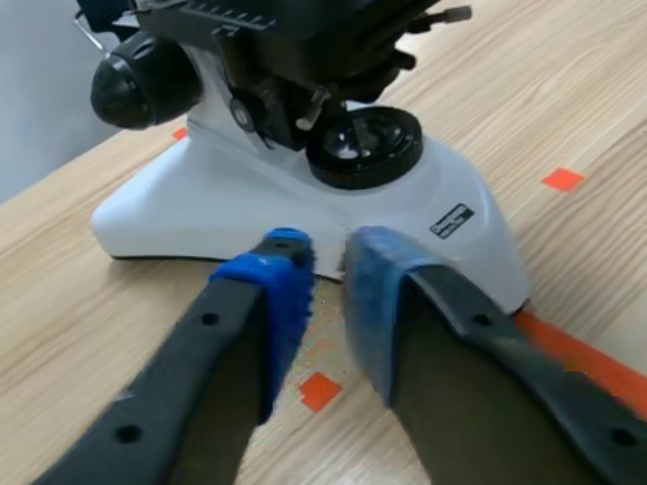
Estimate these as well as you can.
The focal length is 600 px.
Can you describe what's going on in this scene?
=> A two-fingered black gripper with blue tips is pointed at a white and black microscope, of which the base and lower parts are in view. The microscope sits on a light, wood-grained surface marked with small orange-red squares. A longer orange-red strip lies at the right, partly behind the gripper.
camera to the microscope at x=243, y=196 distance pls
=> 36.7 cm.
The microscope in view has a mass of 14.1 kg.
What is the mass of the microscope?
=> 14.1 kg
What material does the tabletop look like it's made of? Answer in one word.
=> Wood
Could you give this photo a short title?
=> Gripper Reaching Toward a Microscope
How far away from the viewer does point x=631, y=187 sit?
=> 38.7 cm.
